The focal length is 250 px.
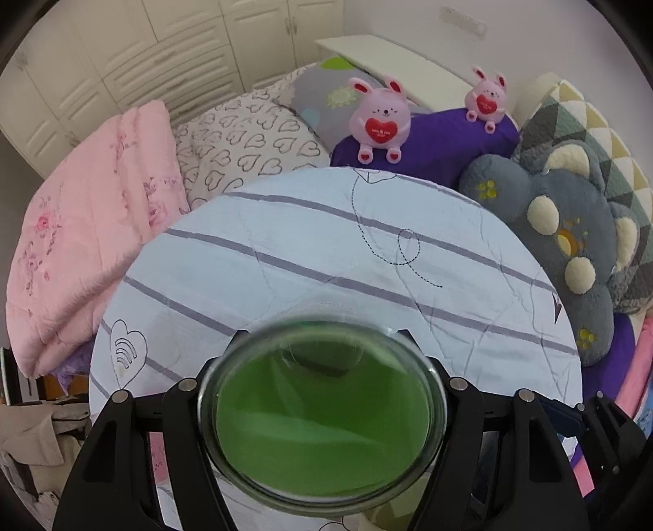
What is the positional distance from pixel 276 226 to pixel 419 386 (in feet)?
0.595

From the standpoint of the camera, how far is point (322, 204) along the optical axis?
226 millimetres

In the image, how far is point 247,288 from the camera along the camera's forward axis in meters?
0.200

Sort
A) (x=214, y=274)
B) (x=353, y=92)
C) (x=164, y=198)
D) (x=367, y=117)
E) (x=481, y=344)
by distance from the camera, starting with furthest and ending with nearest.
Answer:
1. (x=353, y=92)
2. (x=164, y=198)
3. (x=367, y=117)
4. (x=214, y=274)
5. (x=481, y=344)

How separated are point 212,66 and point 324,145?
1.064m

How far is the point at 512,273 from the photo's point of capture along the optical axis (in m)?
0.191

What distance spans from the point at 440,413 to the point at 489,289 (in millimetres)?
168

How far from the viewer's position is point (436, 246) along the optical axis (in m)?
0.205

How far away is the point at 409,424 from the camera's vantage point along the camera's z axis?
0.069 metres

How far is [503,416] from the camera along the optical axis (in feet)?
0.189

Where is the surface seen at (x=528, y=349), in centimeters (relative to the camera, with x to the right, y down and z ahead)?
(19.0, 7.3, 16.2)

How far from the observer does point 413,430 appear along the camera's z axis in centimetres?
6.7

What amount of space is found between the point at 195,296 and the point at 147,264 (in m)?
0.076

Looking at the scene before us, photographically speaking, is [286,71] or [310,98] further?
[286,71]

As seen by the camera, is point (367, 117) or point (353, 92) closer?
point (367, 117)

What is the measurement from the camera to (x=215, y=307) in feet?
0.641

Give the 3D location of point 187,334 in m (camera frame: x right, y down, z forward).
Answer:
(-0.114, 0.056, 0.187)
